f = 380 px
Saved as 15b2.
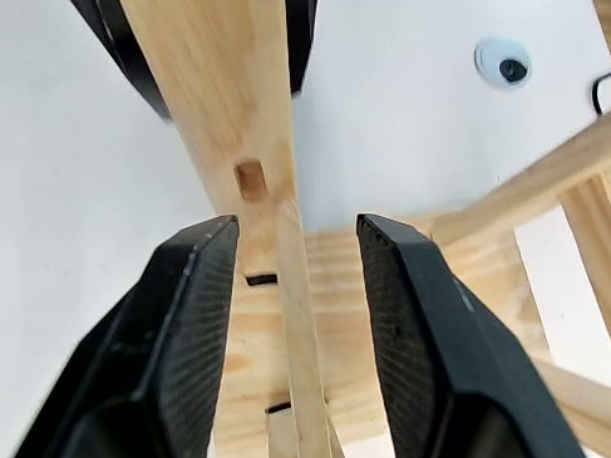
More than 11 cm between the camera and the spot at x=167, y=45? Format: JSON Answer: {"estimate": false}
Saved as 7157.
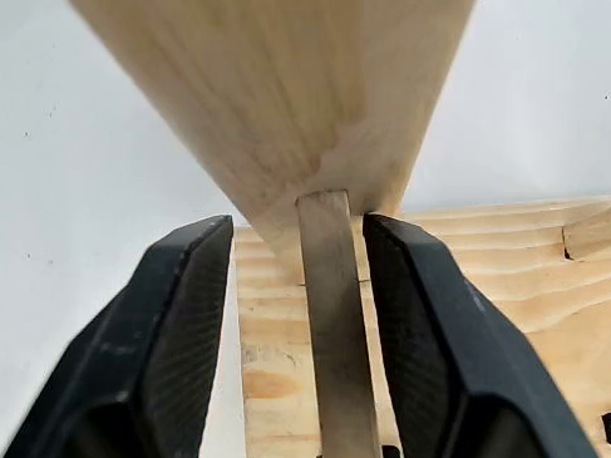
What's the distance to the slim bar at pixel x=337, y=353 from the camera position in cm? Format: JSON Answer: {"estimate_cm": 8.8}
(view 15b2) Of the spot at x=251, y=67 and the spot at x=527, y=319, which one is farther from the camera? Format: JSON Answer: {"estimate": "spot at x=527, y=319"}
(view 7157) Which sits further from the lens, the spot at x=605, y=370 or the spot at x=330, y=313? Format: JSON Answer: {"estimate": "spot at x=605, y=370"}
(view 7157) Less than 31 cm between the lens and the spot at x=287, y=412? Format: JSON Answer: {"estimate": true}
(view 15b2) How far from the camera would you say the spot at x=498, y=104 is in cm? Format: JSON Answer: {"estimate_cm": 33.0}
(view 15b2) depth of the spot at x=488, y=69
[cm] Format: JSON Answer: {"estimate_cm": 33.5}
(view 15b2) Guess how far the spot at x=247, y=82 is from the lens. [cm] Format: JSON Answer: {"estimate_cm": 8.4}
